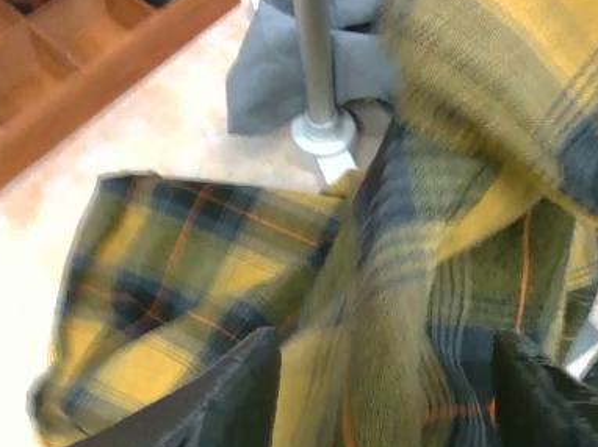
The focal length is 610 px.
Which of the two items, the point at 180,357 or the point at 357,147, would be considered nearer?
the point at 180,357

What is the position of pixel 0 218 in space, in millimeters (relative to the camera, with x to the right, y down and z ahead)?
(-256, -3, 568)

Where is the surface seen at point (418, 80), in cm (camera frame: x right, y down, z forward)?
(2.4, -2.8, 12.1)

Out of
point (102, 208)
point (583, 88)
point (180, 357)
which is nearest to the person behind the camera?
point (583, 88)

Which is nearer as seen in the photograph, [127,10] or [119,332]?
[119,332]

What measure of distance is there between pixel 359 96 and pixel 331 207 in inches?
3.56

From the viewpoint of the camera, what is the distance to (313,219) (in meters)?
0.484

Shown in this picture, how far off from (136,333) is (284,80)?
226mm

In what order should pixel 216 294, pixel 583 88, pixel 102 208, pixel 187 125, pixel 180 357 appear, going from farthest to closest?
pixel 187 125 > pixel 102 208 > pixel 216 294 > pixel 180 357 > pixel 583 88

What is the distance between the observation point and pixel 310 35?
0.433 m

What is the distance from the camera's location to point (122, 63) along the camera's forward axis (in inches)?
23.44

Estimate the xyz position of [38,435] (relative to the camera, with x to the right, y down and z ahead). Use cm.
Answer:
(-19.3, 15.9, 47.2)

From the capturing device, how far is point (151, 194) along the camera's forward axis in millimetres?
519

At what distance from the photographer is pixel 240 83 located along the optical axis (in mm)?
503

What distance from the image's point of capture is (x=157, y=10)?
0.603 meters

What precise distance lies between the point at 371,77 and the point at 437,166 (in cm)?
36.1

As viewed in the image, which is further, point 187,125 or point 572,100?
point 187,125

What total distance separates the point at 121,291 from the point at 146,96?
208mm

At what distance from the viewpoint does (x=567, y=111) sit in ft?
0.381

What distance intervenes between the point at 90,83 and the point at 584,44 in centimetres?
53.1

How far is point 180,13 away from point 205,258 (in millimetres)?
260

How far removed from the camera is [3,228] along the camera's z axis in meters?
0.563

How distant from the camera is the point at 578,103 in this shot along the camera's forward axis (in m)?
0.116
